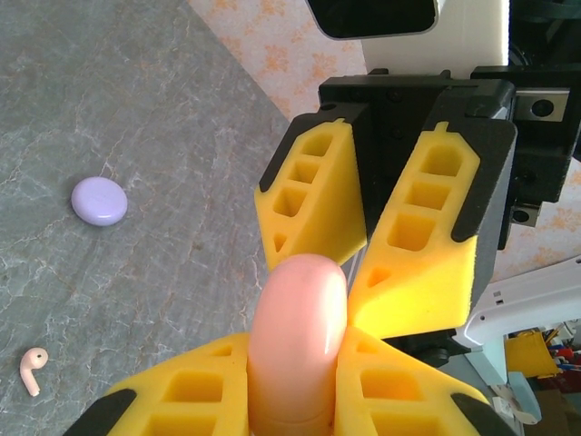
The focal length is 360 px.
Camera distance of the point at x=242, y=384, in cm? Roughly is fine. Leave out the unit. 7
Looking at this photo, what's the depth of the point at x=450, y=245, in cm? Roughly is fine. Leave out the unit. 9
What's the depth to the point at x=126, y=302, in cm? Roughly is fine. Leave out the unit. 33
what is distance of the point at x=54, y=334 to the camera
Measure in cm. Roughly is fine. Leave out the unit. 28
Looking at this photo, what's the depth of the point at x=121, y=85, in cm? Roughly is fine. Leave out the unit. 43
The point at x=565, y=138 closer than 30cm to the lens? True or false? true
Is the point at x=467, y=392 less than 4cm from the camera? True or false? false
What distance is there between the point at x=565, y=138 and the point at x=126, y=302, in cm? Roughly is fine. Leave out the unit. 34
